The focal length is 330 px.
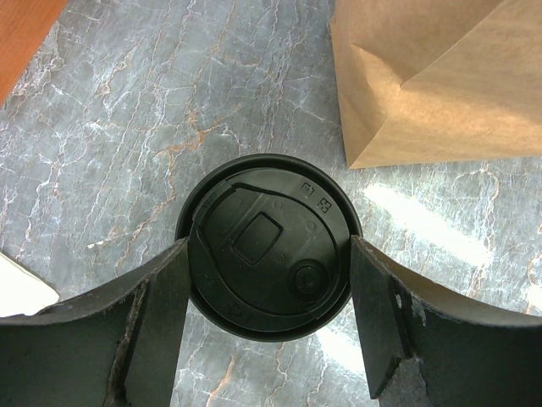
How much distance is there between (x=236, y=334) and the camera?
0.147 meters

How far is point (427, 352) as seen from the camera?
7.1cm

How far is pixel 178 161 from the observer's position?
0.830 feet

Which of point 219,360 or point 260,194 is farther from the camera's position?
point 219,360

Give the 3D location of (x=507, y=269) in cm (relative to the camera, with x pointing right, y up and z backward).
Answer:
(17.5, -4.9, -24.8)

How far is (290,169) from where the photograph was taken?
0.506 feet

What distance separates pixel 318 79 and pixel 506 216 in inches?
6.97

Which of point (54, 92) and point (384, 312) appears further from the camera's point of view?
point (54, 92)

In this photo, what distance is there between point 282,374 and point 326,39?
0.257m

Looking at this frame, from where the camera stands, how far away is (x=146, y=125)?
25.4 cm

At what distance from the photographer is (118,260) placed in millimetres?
250

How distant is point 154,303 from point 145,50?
23.0 cm

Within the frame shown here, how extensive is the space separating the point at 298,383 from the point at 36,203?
0.241m

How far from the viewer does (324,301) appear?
145mm

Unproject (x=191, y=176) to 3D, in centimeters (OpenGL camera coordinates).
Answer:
(-6.4, 2.1, -25.2)

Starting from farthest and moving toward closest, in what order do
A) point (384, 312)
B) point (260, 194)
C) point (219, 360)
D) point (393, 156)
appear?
point (219, 360)
point (393, 156)
point (260, 194)
point (384, 312)

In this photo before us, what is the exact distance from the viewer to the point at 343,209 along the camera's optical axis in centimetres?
15.3

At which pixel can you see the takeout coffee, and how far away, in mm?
(267, 246), 144 mm
